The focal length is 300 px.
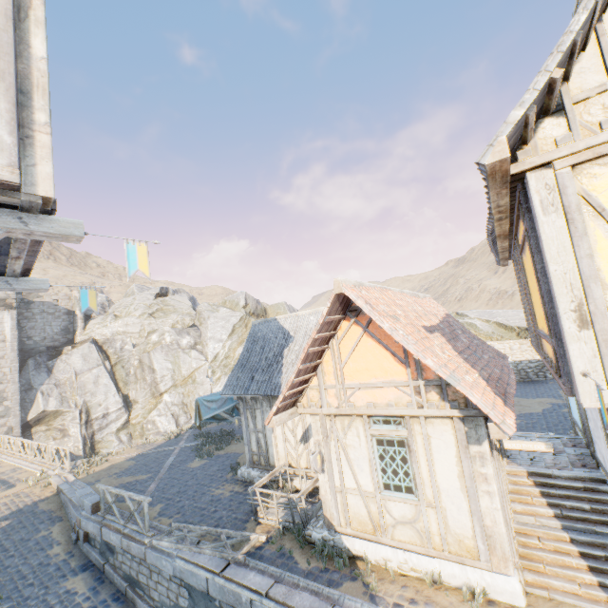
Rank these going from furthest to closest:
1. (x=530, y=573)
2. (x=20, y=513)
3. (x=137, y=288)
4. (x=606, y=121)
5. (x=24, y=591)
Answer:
(x=137, y=288)
(x=20, y=513)
(x=24, y=591)
(x=530, y=573)
(x=606, y=121)

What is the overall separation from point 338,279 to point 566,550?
22.6ft

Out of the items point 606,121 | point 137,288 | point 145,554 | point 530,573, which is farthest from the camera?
point 137,288

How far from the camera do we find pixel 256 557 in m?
7.67

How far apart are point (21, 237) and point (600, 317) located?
6519 millimetres

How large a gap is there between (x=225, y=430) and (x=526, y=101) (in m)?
20.7

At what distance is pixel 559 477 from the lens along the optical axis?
6.87m

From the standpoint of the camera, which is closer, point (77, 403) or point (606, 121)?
point (606, 121)

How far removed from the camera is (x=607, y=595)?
5.21 meters

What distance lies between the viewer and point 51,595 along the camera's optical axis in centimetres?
924

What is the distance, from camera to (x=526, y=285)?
267 inches

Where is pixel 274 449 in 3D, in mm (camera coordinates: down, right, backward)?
(5651, -1160, -11781)

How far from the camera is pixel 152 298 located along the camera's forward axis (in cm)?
4153

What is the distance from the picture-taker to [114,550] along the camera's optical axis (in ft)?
32.4

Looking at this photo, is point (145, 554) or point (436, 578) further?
point (145, 554)

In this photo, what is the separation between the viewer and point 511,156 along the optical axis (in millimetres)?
4059

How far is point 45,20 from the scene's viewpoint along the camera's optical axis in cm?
322

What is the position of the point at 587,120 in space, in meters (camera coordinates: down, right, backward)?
(-2.22, 3.43, -3.68)

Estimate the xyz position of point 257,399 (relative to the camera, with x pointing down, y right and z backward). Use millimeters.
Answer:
(3860, -1863, -12289)

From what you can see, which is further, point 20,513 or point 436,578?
point 20,513

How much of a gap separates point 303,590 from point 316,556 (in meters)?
0.84

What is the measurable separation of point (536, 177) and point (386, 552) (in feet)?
25.6

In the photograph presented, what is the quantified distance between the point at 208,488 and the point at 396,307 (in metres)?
10.3
